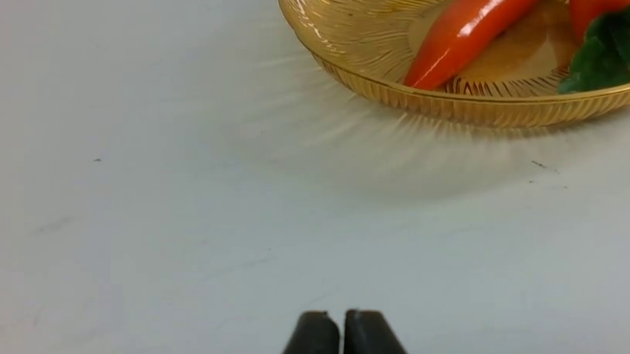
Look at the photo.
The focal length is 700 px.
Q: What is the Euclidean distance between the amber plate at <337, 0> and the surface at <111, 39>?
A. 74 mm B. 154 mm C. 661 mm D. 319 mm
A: B
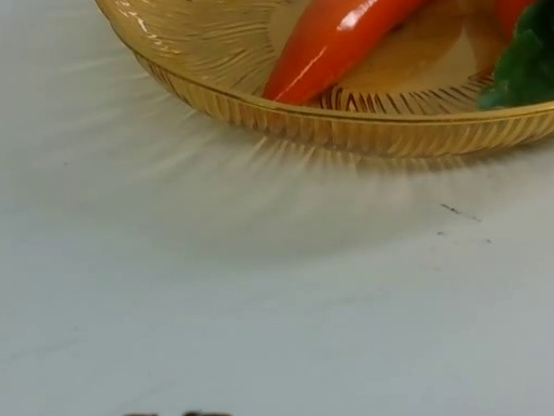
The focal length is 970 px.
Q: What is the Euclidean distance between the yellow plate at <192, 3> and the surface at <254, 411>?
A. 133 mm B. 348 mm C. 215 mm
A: C
